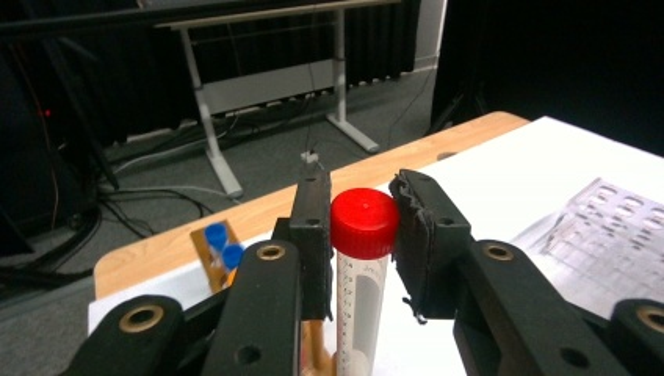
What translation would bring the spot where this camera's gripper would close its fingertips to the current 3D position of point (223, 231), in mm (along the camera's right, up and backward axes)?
(-93, -25, -146)

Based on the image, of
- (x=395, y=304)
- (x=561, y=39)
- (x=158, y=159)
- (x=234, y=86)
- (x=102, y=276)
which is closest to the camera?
(x=395, y=304)

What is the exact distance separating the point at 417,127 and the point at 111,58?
1.66 meters

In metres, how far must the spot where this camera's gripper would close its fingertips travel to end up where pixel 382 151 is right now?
1.69

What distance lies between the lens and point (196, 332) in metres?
0.07

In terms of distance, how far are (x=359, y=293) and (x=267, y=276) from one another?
4.7 cm

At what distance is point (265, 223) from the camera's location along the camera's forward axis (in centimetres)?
47.1

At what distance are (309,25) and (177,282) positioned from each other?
1907 mm

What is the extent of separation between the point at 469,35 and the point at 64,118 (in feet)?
5.35

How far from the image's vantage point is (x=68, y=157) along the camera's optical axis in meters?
1.31

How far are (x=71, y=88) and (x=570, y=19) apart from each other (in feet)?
5.48

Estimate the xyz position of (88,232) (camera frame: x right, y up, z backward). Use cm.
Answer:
(-95.3, -17.3, -132.0)

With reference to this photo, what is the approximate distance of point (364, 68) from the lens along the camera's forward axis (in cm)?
243.5

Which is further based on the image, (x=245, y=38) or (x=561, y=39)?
(x=245, y=38)

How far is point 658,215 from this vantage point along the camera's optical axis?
0.34 m

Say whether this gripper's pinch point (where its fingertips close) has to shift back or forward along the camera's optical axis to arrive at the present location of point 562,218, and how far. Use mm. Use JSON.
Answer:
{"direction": "forward", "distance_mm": 239}

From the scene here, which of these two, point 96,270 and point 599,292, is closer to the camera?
point 599,292

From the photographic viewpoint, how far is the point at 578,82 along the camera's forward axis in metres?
1.09

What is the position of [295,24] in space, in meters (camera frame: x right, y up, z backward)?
(-0.209, 0.930, -1.921)

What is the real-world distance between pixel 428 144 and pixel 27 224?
141.7 cm

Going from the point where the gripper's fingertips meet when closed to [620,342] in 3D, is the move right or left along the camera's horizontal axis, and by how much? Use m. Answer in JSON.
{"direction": "right", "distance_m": 0.039}

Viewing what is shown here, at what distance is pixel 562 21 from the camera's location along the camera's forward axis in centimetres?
109.2

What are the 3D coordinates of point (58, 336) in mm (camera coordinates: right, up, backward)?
(-806, -435, -995)

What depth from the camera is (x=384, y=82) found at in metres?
2.63

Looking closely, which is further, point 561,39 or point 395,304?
point 561,39

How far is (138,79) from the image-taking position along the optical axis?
1807 mm

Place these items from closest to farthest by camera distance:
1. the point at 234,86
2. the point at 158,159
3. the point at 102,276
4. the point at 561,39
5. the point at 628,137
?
the point at 102,276
the point at 628,137
the point at 561,39
the point at 234,86
the point at 158,159
